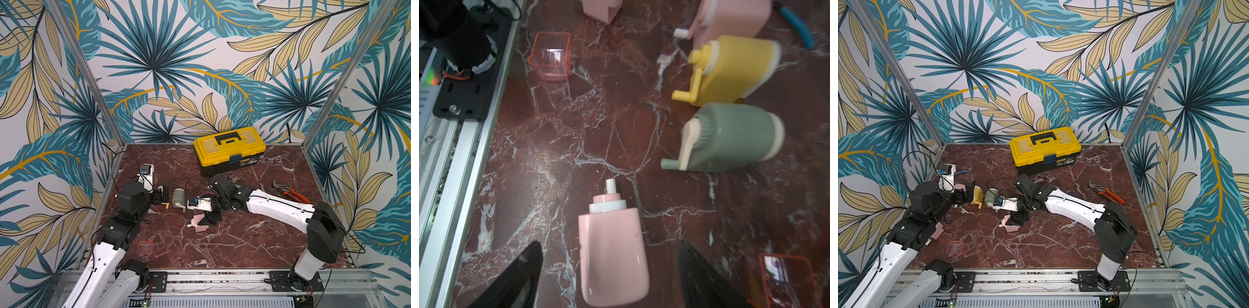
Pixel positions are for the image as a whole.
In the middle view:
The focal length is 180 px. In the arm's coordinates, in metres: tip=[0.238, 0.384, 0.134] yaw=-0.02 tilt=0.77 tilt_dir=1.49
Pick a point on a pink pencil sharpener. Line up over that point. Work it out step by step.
Pink pencil sharpener: pixel (612, 253)
Spot straight below the gripper: (606, 236)
Error right in the image ≈ 0.005 m
Error up in the image ≈ -0.011 m
Image right, in the arm's axes = (cos(yaw), sin(yaw)) = (cos(-0.02), sin(-0.02)) = (1.000, -0.020)
Image up, in the arm's axes = (-sin(yaw), cos(yaw)) = (0.020, 1.000)
Move = error right × image right + error up × image up = 0.005 × (1.000, -0.020) + (-0.011) × (0.020, 1.000) = (0.005, -0.011) m
Goal = tip + move = (0.238, 0.384) + (0.005, -0.011) = (0.243, 0.373) m
Length of the move = √(0.005² + (-0.011)²) = 0.012 m
Lined up to begin with (within 0.02 m)? 0.012 < 0.02, so yes
